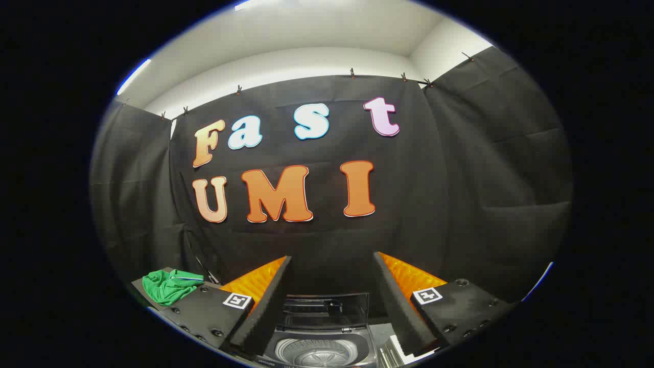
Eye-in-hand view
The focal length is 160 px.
Prompt: Would you say the point at column 359, row 225 lies more than 1000 millimeters from where the camera is?
Response: nope

Prompt: Could you tell me how far apart the point at column 364, row 252 and the point at column 359, row 225 really are, in millimeters?
Response: 182 millimeters

Prompt: Depth reading at the point at column 365, row 208, in millimeters?
Response: 821 millimeters

